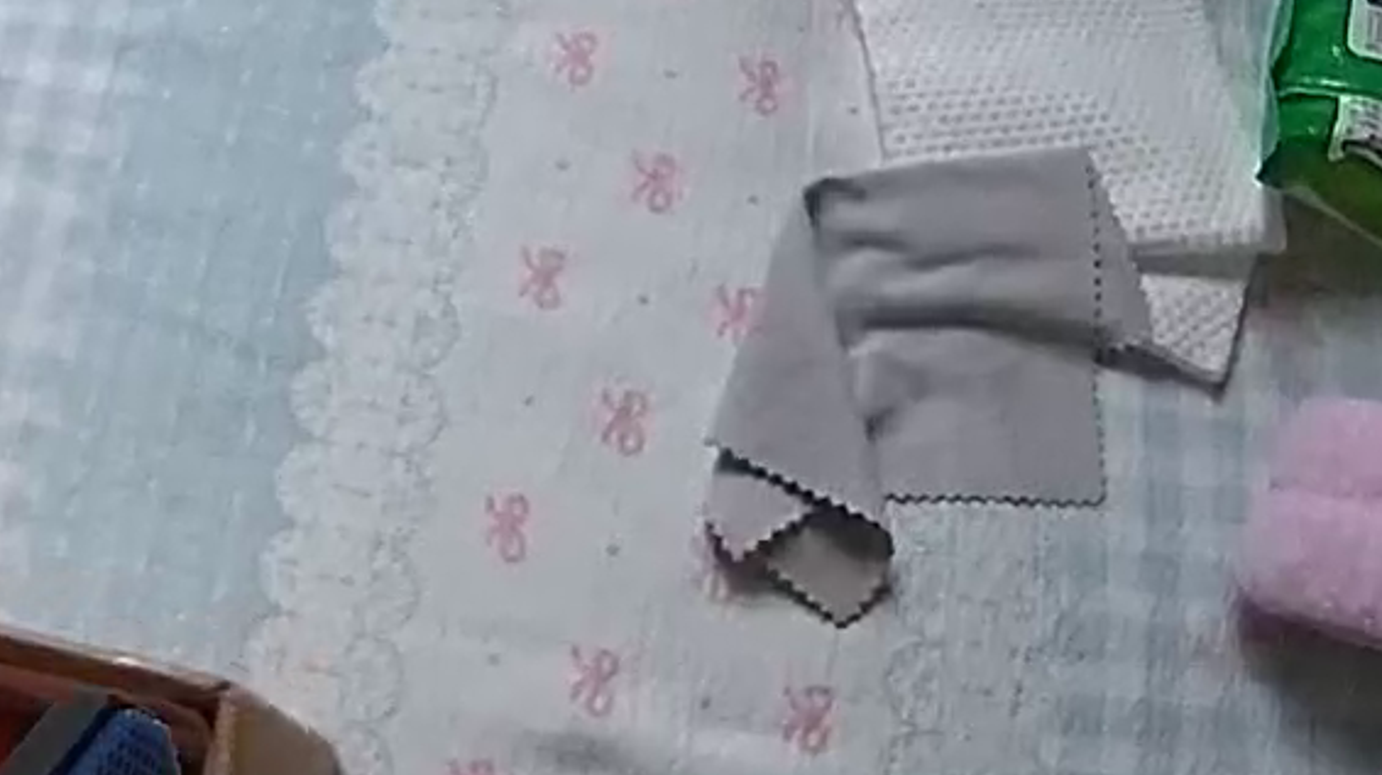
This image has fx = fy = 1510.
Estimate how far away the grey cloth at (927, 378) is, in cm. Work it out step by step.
Real span ≈ 11.2 cm
Edge pixels: (873, 601), (981, 159)
Span in the image = √((981 - 873)² + (601 - 159)²) = 455 px
Distance = focal length · real span / span in the image = 1510 · 11.2 / 455 = 37.2 cm
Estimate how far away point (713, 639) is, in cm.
33.3
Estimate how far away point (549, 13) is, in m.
0.39
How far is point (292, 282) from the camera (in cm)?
35.3
